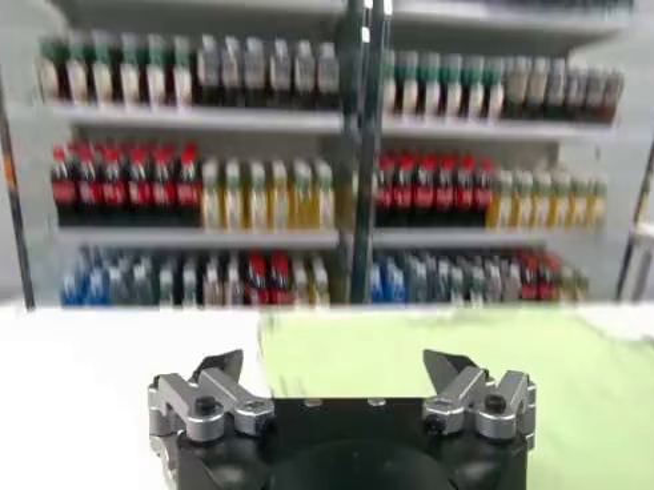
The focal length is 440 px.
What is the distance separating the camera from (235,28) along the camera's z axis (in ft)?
4.097

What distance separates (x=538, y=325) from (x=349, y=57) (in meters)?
0.913

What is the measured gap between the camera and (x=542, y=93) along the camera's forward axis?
53.68 inches

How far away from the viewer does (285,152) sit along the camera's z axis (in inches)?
53.62

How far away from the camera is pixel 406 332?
22.07 inches

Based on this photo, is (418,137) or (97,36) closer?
(97,36)

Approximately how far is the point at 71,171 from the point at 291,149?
61.6 cm

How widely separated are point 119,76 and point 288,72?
0.454 metres

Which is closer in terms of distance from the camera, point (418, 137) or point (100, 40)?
point (100, 40)

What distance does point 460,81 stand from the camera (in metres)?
1.312

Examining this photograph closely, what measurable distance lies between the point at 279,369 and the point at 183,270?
920 mm

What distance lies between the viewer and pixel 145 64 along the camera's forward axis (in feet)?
3.792

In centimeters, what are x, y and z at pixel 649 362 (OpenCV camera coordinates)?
(38.6, 14.1, 53.6)

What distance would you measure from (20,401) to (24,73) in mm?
1157

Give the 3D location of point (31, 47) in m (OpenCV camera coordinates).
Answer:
(-0.825, -0.551, 1.189)

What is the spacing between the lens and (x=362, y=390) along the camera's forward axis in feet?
1.485

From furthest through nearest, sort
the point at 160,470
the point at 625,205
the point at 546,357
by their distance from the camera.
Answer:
1. the point at 625,205
2. the point at 546,357
3. the point at 160,470

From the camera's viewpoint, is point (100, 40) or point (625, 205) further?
point (625, 205)

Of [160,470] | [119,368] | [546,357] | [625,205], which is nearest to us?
[160,470]

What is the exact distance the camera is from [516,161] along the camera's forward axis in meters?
1.505

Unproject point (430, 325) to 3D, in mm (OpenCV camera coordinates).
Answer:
(136, 106, 582)

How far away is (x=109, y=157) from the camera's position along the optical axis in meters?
1.149

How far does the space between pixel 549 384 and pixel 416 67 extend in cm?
103.7
